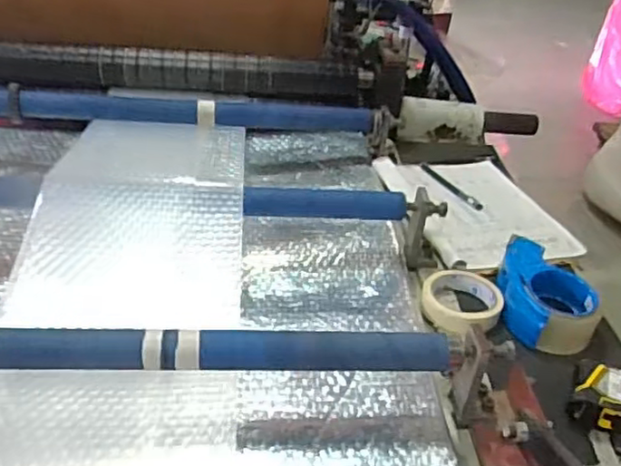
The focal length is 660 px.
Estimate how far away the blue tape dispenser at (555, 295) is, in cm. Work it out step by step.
Edges: (499, 268), (590, 340)
True size ≈ 14.0 cm
Size in the image = √((590 - 499)² + (340 - 268)²) = 116 px
Depth = focal length × true size / size in the image = 660 × 14.0 / 116 = 79.7 cm
